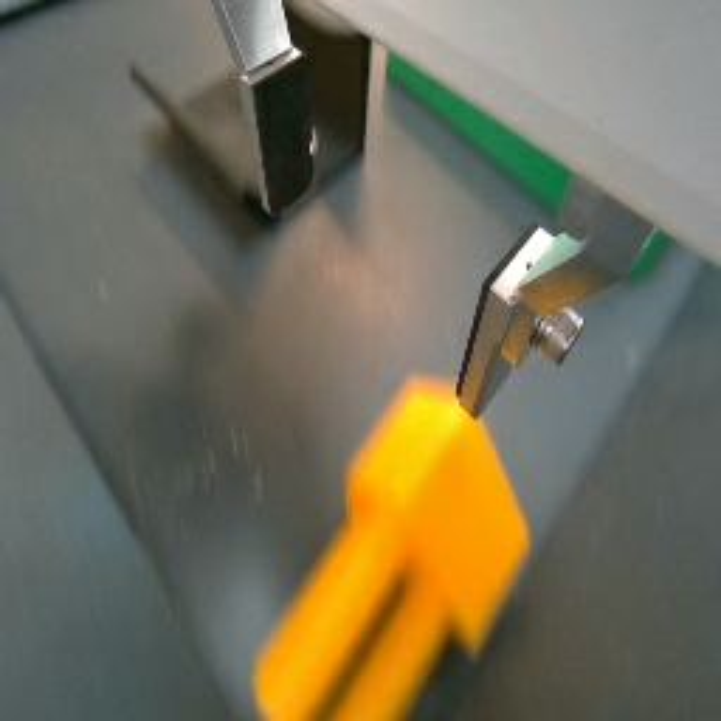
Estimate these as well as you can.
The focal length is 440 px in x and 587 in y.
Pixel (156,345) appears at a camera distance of 24.1 cm.
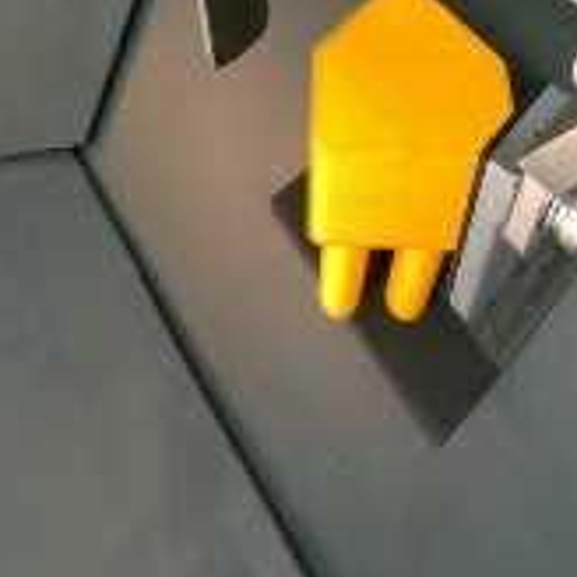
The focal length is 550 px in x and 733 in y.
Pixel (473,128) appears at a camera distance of 16.5 cm.
